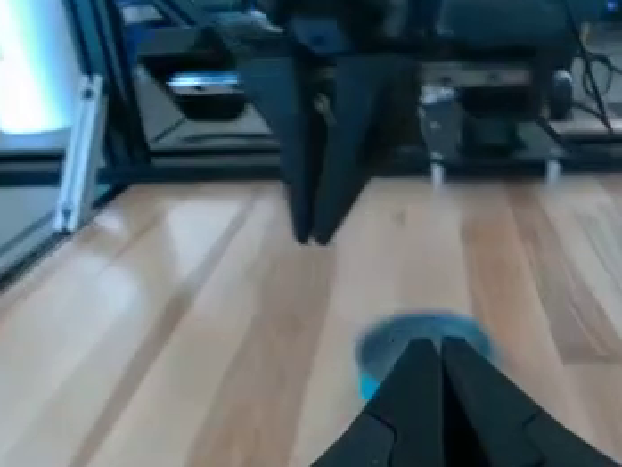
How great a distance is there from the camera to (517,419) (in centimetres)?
6.7

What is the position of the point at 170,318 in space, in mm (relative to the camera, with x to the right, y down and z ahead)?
(-88, 54, 371)

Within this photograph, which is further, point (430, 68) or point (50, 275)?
point (50, 275)

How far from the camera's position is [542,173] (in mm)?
527

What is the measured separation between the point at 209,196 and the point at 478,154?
0.259 m

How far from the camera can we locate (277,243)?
17.97 inches

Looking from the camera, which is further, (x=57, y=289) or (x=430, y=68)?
(x=57, y=289)

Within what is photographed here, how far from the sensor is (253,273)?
1.359 ft

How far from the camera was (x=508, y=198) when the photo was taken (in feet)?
1.611

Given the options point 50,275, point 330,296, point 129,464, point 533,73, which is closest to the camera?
point 533,73

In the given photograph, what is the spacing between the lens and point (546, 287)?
354 mm

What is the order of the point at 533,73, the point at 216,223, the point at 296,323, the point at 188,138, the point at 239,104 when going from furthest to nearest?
the point at 188,138 > the point at 216,223 > the point at 296,323 > the point at 239,104 > the point at 533,73

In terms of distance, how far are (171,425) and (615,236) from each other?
0.333 meters

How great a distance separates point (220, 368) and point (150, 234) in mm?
211

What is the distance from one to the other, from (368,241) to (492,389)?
1.206ft

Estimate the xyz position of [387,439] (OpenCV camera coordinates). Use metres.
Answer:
(0.009, 0.023, 0.063)

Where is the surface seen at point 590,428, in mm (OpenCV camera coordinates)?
(127, 88, 243)

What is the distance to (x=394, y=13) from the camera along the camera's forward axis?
24.9cm

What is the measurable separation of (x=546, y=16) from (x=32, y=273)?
0.397 meters

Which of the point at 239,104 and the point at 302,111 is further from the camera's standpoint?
the point at 239,104

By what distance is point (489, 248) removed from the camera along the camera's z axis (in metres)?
0.410

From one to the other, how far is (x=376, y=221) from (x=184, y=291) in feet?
0.543

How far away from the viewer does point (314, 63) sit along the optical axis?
257 millimetres
